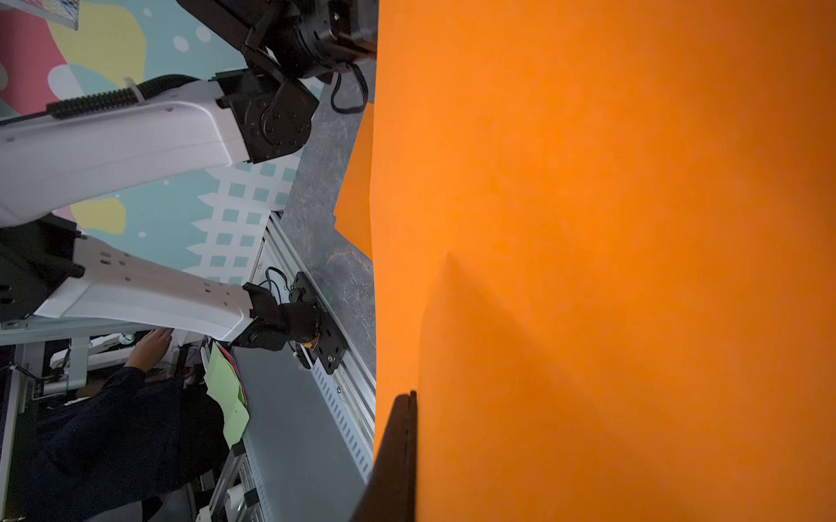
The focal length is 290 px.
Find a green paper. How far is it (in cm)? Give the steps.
Position in the image: (222, 379)
Edges: (210, 355), (242, 435)
Size in pixels = √((242 − 210)² + (435 − 355)²) = 86 px
True size ≈ 23.9 cm
Depth = focal length × true size / size in pixels = 290 × 23.9 / 86 = 80.6 cm
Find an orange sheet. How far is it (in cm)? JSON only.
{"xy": [352, 225], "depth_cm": 49.4}
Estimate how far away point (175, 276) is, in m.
0.34
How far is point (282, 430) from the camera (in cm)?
61.7
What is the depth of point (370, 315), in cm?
45.3
